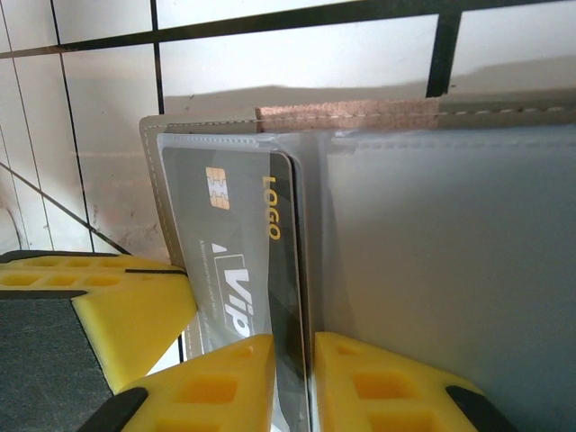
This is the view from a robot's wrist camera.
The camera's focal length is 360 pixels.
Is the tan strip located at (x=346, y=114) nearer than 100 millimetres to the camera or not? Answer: Yep.
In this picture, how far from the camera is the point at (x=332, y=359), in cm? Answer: The camera is 7.4 centimetres from the point at (x=332, y=359).
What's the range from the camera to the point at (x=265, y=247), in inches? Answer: 3.5 inches.
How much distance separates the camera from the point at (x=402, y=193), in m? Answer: It's 0.062 metres away.
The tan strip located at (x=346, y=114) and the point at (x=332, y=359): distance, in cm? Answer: I get 5.2 centimetres.
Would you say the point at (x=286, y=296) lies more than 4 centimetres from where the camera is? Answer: Yep.
